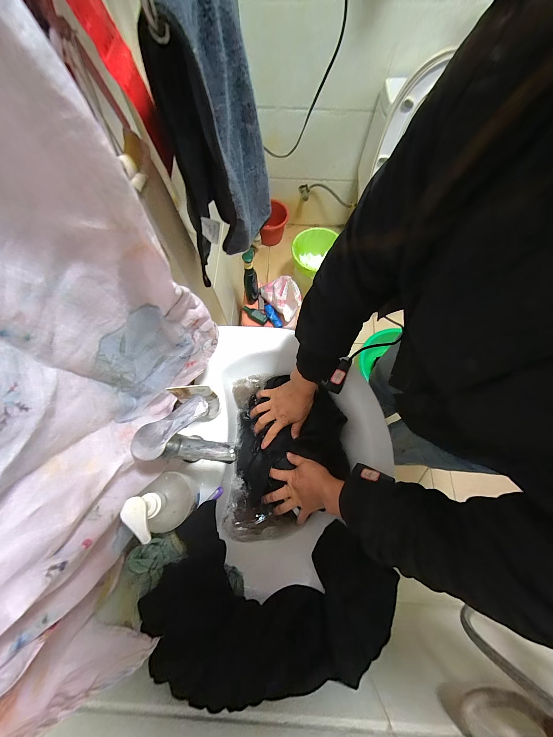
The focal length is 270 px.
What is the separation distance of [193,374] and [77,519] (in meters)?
0.25

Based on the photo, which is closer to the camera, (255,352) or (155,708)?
(155,708)

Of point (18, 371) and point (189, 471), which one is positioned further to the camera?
point (189, 471)

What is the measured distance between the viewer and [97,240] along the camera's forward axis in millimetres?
214

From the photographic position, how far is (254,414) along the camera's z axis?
0.60 meters

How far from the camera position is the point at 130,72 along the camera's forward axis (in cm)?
23.9

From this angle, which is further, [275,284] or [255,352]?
[275,284]

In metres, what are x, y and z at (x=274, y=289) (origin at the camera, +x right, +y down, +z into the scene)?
(-0.008, -0.325, 1.098)

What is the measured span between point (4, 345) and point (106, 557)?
0.25 meters

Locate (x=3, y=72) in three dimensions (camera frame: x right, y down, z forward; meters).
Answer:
(-0.132, -0.143, 0.128)

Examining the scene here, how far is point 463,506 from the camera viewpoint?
0.993 feet

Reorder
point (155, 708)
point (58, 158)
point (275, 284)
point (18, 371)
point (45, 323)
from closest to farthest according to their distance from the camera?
point (58, 158), point (18, 371), point (45, 323), point (155, 708), point (275, 284)

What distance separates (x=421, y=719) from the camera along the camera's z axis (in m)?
0.31

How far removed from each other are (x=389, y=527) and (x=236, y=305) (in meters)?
1.08

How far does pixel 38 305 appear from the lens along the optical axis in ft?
0.70

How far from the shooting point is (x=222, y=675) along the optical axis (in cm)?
30.2

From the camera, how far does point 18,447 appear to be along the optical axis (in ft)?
0.64

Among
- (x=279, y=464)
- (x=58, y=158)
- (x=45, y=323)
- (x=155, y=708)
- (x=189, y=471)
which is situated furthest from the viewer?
(x=279, y=464)

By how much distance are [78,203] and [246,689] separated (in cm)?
50.1

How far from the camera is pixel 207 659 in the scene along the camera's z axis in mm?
311

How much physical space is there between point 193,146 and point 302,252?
107.0cm

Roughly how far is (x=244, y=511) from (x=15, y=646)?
0.39 metres

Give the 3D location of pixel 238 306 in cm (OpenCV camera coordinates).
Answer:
(-17.5, -28.9, 123.7)
